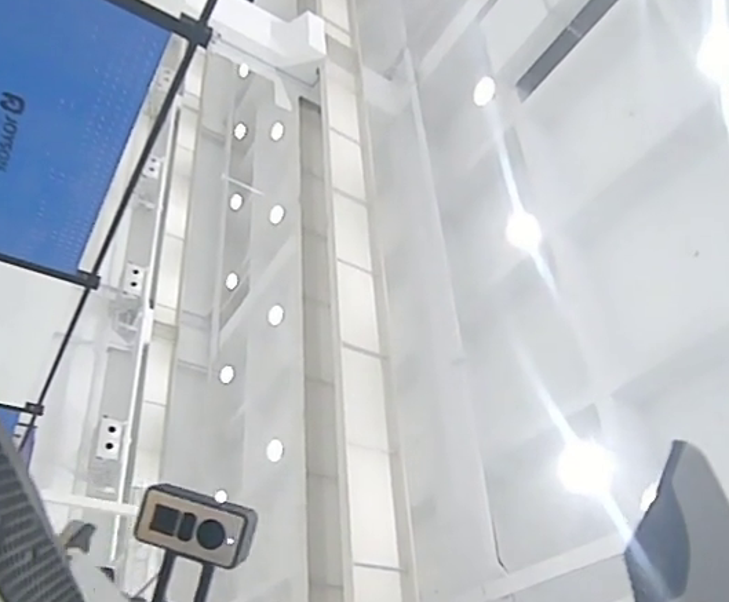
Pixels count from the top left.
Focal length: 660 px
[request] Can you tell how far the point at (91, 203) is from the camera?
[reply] Around 114.7 inches
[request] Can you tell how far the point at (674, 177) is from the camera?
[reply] Around 184.6 inches
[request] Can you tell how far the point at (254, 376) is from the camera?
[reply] Around 277.9 inches
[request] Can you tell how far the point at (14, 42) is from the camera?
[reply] Around 93.8 inches
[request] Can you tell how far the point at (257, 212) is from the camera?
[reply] Around 311.4 inches
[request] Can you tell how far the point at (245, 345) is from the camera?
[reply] Around 289.6 inches
